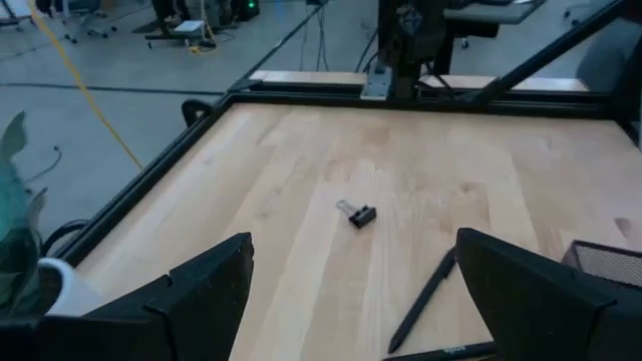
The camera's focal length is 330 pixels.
Tell me the distance from the viewpoint to the small black clip at (362, 215). (in cm)
Answer:
41 centimeters
tcp to the black pen at (442, 271) along the approach axis, how far
(in cm)
Answer:
20 centimeters
gripper to the black pen at (442, 271): go left or go right?
Answer:
right
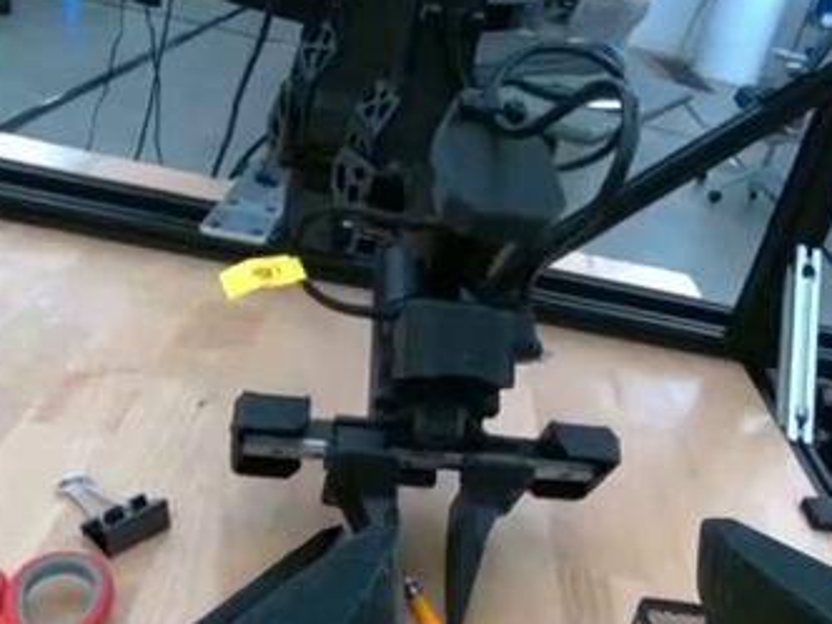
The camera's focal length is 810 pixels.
Tell me the distance from the viewpoint to the black binder clip at (126, 522). (in cm)
Answer:
35 centimeters
gripper to the black binder clip at (126, 522): go left or go right?
Answer:
left
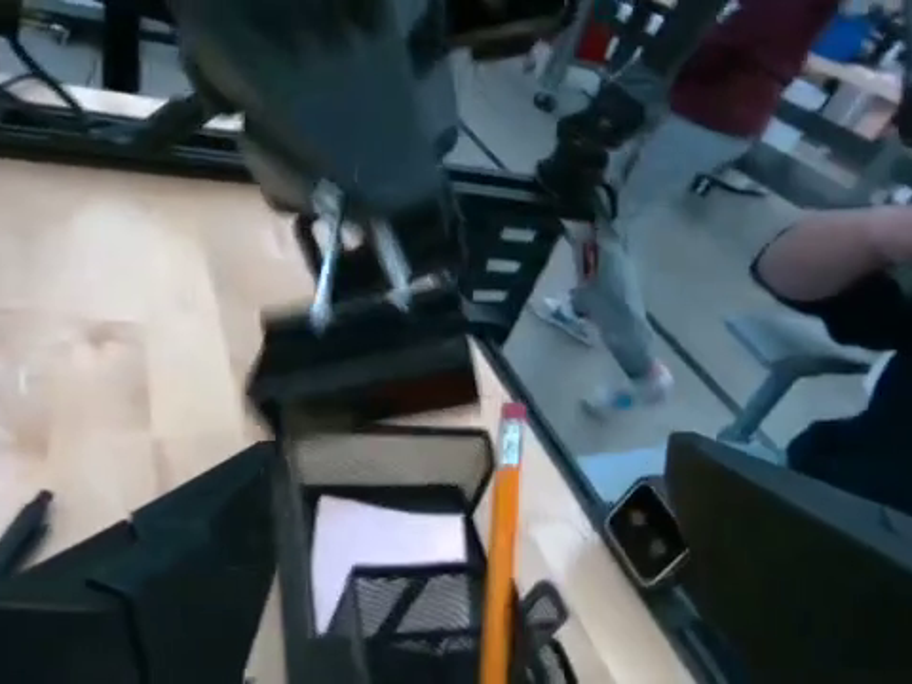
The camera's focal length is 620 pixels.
Tell me the distance from the viewpoint to the orange pencil at (502, 540). (in cm)
Answer:
19 centimeters
gripper to the orange pencil at (502, 540): go left or go right?
Answer:
right
